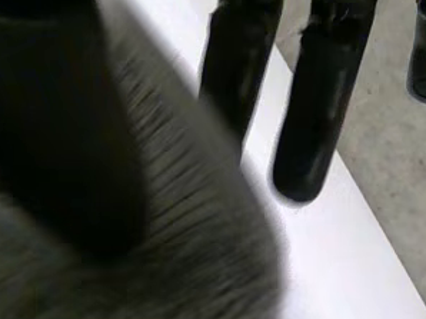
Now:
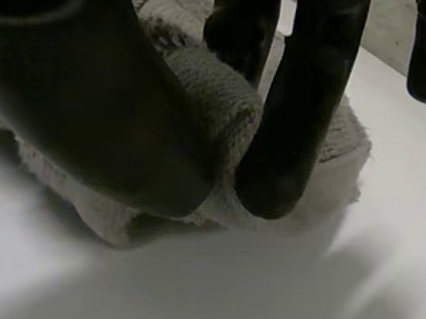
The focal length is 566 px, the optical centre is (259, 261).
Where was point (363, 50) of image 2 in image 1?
[354, 187]
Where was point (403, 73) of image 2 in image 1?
[386, 231]
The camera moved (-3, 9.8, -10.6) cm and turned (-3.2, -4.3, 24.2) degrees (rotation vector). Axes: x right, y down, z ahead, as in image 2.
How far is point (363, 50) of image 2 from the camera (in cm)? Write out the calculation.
Same point in image 1: (354, 187)
Lens distortion: small
Corrected for the turn = (354, 187) rotated by (3.2, 4.3, -24.2) degrees = (352, 112)
Parallax in y = 112 - 50 = 62 px
Pixels from centre = 112 - 261 = -149 px
Depth = (focal length × move down - pixels from centre × move ahead) / parallax = (566 × 9.8 - (-149) × (-10.6)) / 62 = (5546.8 - 1579.4) / 62 = 3967.4 / 62 = 64.0 cm
